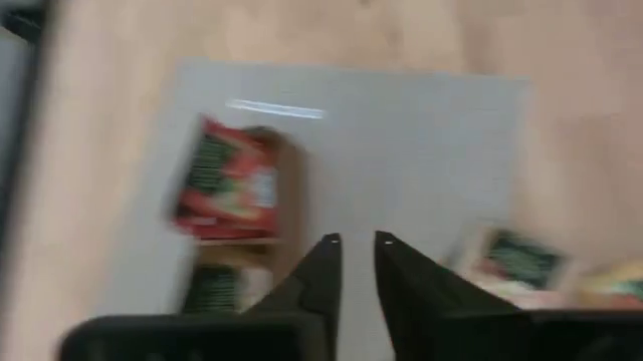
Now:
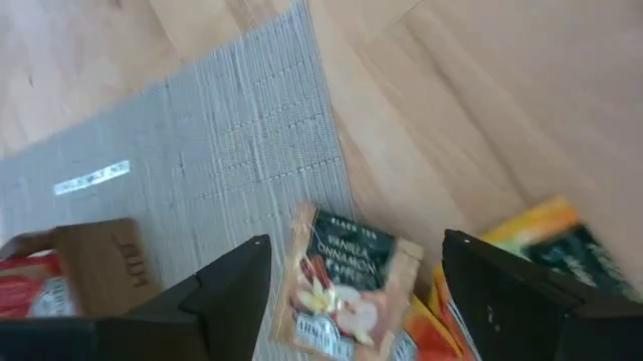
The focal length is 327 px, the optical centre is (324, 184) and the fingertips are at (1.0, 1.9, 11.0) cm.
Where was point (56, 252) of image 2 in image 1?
[269, 149]
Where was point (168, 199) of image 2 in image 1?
[342, 153]
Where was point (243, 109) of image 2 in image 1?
[441, 123]
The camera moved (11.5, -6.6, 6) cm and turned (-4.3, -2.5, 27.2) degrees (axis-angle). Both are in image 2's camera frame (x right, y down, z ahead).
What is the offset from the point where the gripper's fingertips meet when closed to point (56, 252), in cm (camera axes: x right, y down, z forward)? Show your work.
Match in image 1: (269, 149)
Lens distortion: small
Without the rotation = (269, 149) rotated by (4.3, 2.5, -27.2) degrees = (267, 151)
Parallax in x = 267 - 56 = 211 px
Pixels from centre = 267 - 324 = -57 px
Depth = (focal length · move right - pixels from centre · move ahead) / parallax = (327 · 11.5 - (-57) · 6) / 211 = (3760.5 - (-342)) / 211 = 4102.5 / 211 = 19.4 cm
Right of the camera ≈ -16.1 cm
Down from the camera ≈ 4.1 cm
From the fingertips = (right, down, depth) - fingertips = (-16.1, 4.1, 19.4) - (1.0, 1.9, 11.0) = (-17.1, 2.2, 8.4) cm
Between the fingers? no
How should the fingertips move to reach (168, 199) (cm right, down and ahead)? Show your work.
Match in image 1: (342, 153)
Lens distortion: small
Without the rotation = (342, 153) rotated by (4.3, 2.5, -27.2) degrees = (334, 121)
Parallax in x = 334 - 168 = 166 px
Pixels from centre = 334 - 324 = 10 px
Depth = (focal length · move right - pixels from centre · move ahead) / parallax = (327 · 11.5 - 10 · 6) / 166 = (3760.5 - 60) / 166 = 3700.5 / 166 = 22.3 cm
Right of the camera = (x - centre x) · depth / focal length = (168 - 324) · 22.3 / 327 = -10.6 cm
Down from the camera = (y - centre y) · depth / focal length = (199 - 184) · 22.3 / 327 = 1.0 cm
From the fingertips = (right, down, depth) - fingertips = (-10.6, 1.0, 22.3) - (1.0, 1.9, 11.0) = (-11.6, -0.9, 11.3) cm
Between the fingers? no
